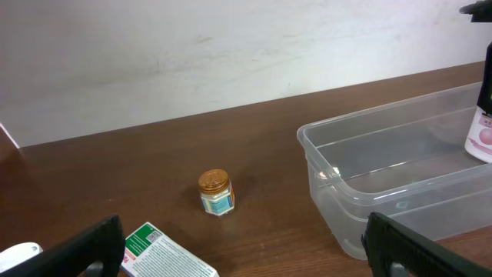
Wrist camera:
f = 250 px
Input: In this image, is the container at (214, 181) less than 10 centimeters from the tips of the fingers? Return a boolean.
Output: false
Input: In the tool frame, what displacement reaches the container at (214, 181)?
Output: left by 4.2 centimeters; down by 11.4 centimeters; forward by 18.7 centimeters
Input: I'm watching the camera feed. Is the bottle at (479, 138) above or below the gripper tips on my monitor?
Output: above
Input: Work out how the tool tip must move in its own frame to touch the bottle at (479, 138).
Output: right by 30.2 centimeters; down by 6.9 centimeters; forward by 22.0 centimeters
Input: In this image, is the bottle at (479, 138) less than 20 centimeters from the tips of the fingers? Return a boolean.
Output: false
